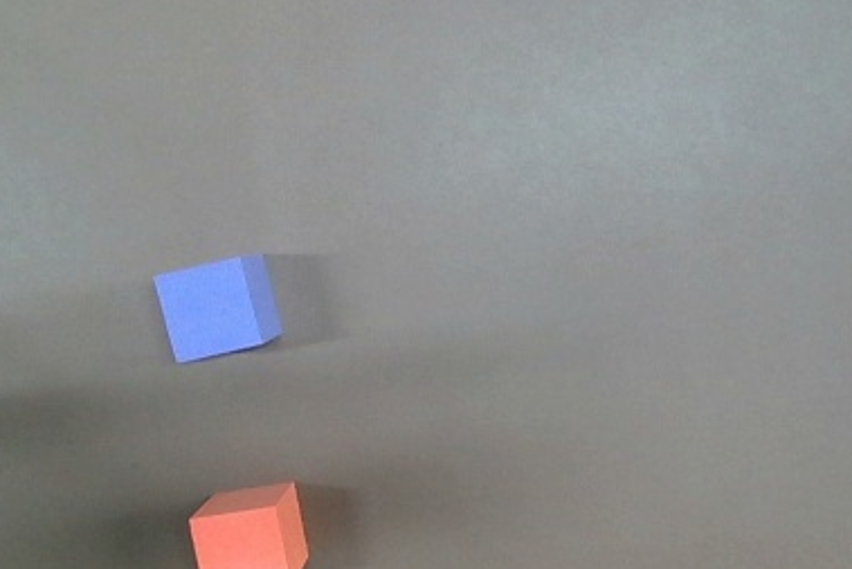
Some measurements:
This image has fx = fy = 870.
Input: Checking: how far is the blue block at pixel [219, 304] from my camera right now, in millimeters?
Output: 573 millimeters
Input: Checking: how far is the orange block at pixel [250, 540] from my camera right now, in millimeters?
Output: 607 millimeters
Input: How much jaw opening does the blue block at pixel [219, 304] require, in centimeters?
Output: 7.3 centimeters
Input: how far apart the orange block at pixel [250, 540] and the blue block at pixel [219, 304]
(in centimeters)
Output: 16.7 centimeters
